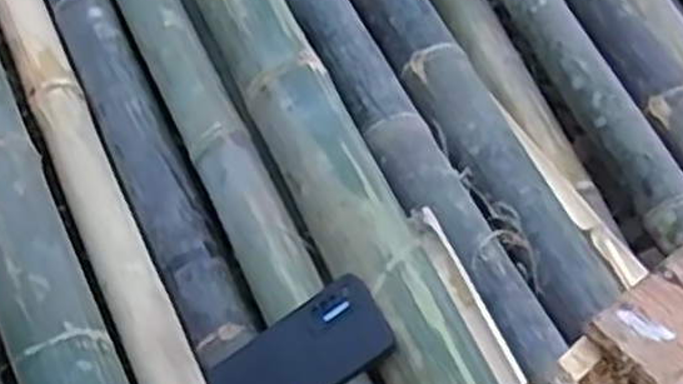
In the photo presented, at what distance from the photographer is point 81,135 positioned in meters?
0.945

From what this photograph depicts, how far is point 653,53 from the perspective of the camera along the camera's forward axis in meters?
1.090

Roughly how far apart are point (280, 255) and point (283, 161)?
3.52 inches

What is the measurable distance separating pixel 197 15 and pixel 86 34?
135 millimetres

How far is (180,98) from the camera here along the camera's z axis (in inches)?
37.68

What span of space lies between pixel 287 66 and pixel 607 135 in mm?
356

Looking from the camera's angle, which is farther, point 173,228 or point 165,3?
point 165,3

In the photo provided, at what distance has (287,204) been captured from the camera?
88.2 cm

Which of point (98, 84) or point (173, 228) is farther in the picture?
point (98, 84)

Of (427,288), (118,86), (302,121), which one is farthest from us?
(118,86)

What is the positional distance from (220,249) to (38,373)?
0.666ft

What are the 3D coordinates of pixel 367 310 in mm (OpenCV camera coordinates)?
(21, 96, 778)

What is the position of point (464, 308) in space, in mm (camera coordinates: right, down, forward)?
(105, 100, 822)

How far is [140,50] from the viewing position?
3.263 feet

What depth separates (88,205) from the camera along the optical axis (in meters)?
0.857

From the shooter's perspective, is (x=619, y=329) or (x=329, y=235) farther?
(x=329, y=235)

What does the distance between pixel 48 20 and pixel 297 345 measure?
482mm

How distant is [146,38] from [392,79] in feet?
0.834

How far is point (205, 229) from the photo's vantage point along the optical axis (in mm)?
892

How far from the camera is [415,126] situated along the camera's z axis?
0.959m

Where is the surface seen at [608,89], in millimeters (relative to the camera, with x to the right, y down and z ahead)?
(286, -109, 1050)

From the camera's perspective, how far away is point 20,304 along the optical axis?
0.793 m

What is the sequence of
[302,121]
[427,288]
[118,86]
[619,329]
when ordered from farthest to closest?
[118,86]
[302,121]
[427,288]
[619,329]
